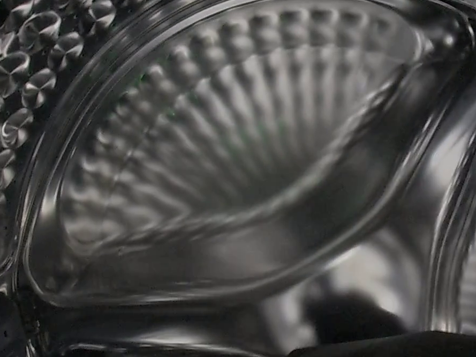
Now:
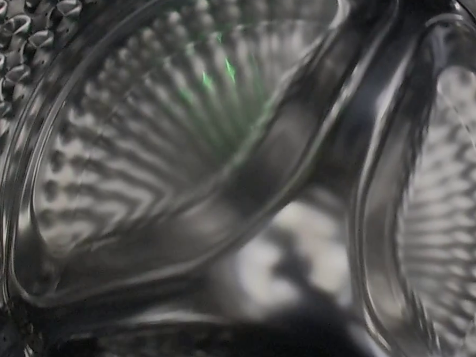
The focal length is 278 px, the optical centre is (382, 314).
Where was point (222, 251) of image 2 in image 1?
[274, 282]
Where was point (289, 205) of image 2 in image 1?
[359, 244]
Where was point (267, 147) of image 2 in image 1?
[336, 177]
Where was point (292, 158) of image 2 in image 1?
[363, 193]
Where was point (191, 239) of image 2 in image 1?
[235, 263]
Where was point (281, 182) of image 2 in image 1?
[351, 217]
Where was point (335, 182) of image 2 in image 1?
[406, 223]
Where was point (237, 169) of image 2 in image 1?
[305, 194]
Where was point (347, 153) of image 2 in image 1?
[420, 194]
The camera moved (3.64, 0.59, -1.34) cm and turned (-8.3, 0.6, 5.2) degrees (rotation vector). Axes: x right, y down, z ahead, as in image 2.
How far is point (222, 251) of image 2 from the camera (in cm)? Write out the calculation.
Match in image 1: (274, 282)
Lens distortion: too large to triangulate
Depth: about 16.0 cm
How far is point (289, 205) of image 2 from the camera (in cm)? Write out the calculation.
Match in image 1: (359, 244)
Lens distortion: too large to triangulate
Depth: about 16.0 cm
